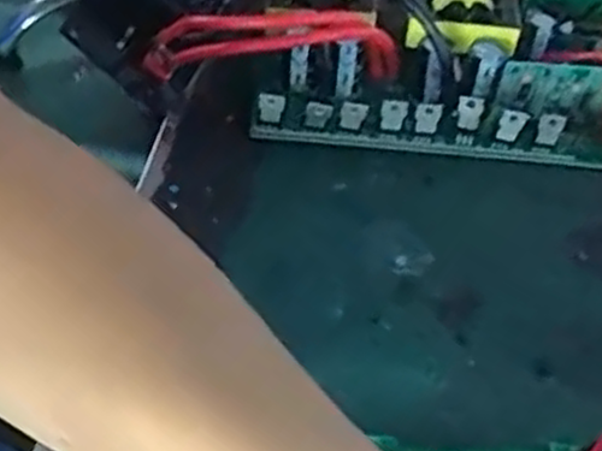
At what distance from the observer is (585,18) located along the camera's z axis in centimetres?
39.2

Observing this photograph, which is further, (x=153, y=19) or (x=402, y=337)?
(x=153, y=19)

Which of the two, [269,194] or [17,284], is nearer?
[17,284]

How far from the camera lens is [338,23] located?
33.7 cm

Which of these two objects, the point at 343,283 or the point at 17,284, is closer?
the point at 17,284

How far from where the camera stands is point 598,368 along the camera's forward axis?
0.30 metres

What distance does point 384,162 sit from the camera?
1.172 ft

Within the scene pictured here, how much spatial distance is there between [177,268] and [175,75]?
0.561ft

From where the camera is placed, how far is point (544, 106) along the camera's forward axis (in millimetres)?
360

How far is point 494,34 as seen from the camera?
1.192 feet

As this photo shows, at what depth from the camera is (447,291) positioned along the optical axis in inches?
12.60

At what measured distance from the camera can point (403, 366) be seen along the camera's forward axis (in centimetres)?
30.3

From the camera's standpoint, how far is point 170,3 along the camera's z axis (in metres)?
0.37

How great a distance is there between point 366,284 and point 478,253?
0.04 metres

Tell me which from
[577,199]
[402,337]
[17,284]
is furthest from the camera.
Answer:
[577,199]

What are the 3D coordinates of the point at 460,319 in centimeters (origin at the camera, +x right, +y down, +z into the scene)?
(5.6, 3.3, 31.4)

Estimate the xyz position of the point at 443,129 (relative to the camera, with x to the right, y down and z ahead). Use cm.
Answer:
(5.8, -3.9, 36.1)

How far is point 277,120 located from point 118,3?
84 millimetres

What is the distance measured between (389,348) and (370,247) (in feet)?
0.14

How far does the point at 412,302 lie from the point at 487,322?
27 mm

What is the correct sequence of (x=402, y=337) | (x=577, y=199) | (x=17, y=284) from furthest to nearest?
1. (x=577, y=199)
2. (x=402, y=337)
3. (x=17, y=284)

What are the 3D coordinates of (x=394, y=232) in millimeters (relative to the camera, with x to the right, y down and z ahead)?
(35, 3, 335)

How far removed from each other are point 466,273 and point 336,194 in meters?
0.06
